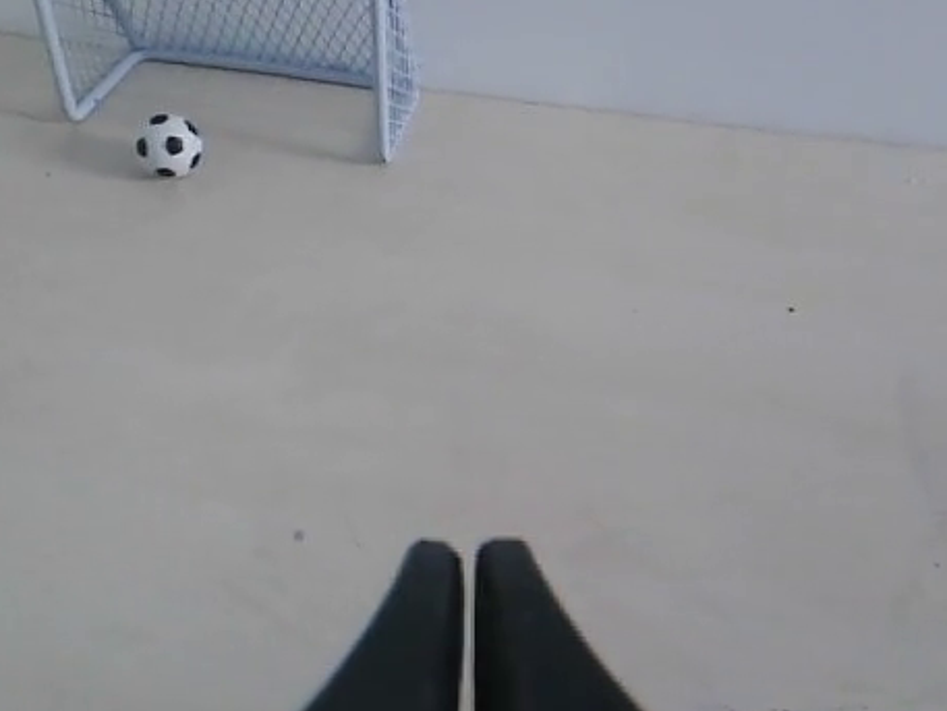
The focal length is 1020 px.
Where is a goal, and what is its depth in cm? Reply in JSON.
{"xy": [220, 11], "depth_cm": 63.9}
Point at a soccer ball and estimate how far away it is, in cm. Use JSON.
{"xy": [168, 146], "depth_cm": 57.3}
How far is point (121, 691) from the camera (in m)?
0.358
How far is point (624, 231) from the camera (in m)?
0.557
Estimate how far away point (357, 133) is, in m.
0.619
